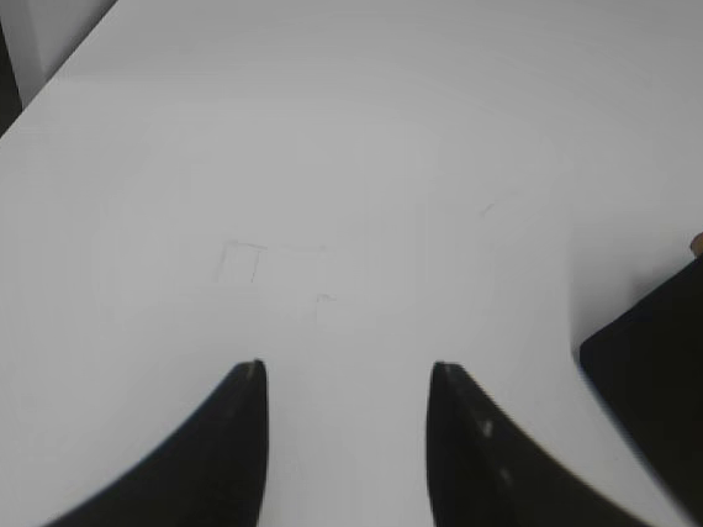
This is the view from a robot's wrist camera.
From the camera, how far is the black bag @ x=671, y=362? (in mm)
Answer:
332 millimeters, roughly.
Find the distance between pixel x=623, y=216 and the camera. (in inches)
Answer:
Around 19.1 inches.
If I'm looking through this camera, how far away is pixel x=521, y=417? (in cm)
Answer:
I'd say 35.5 centimeters.
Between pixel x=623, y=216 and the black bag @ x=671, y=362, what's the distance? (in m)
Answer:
About 0.183 meters.
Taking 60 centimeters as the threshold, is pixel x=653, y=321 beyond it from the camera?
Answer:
No.
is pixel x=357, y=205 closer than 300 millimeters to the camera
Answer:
No.
